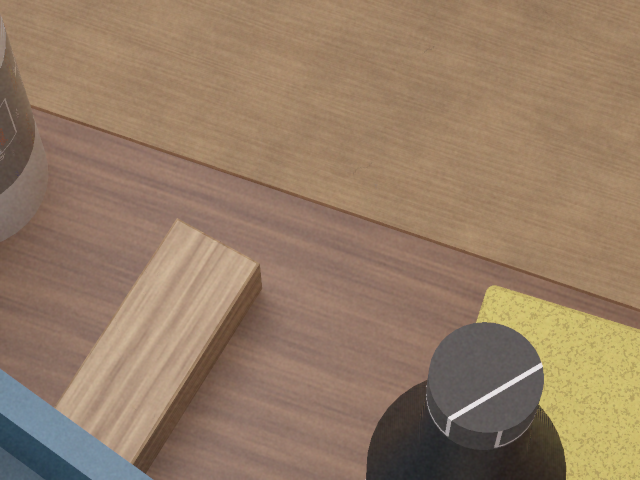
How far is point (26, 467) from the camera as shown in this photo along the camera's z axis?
2.583 feet

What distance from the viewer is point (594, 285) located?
1.453 meters

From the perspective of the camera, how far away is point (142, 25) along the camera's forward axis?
5.002 ft

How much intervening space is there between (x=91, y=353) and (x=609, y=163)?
76.9 cm

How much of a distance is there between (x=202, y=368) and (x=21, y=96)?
0.119 meters

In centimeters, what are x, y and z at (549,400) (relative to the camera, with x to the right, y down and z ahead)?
(8.2, 5.7, 77.2)

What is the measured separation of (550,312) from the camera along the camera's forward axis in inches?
30.88

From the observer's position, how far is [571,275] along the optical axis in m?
1.456

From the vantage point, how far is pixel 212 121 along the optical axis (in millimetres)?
1498

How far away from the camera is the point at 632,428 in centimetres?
76.9

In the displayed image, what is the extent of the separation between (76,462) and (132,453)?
50mm

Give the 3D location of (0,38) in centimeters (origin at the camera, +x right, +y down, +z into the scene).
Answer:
(-10.6, -6.7, 71.4)

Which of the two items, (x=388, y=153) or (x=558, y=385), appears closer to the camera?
(x=558, y=385)

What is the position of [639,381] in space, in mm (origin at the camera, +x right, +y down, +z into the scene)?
(115, 51, 775)

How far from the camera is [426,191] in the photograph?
4.850ft

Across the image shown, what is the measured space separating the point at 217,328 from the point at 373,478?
5.99 inches

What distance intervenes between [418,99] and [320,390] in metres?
0.723

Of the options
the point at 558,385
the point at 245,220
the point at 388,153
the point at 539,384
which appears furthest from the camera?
the point at 388,153

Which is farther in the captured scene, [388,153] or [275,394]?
[388,153]

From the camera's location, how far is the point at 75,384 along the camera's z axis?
77.1cm

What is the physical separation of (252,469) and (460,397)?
24.3 centimetres

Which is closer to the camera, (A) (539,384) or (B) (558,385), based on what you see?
(A) (539,384)

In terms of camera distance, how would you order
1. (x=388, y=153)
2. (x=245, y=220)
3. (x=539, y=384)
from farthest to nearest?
(x=388, y=153) > (x=245, y=220) > (x=539, y=384)
